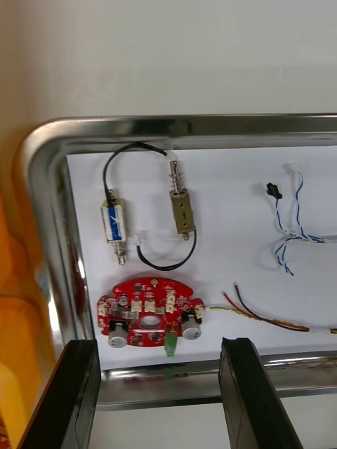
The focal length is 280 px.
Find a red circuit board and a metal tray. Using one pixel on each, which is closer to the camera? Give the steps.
Red circuit board: pixel (168, 302), depth ≈ 22.4 cm
Metal tray: pixel (45, 169), depth ≈ 18.1 cm
Depths: 18.1 < 22.4
Closer: metal tray
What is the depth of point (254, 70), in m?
0.183
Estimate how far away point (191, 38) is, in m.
0.173
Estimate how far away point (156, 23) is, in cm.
16.9
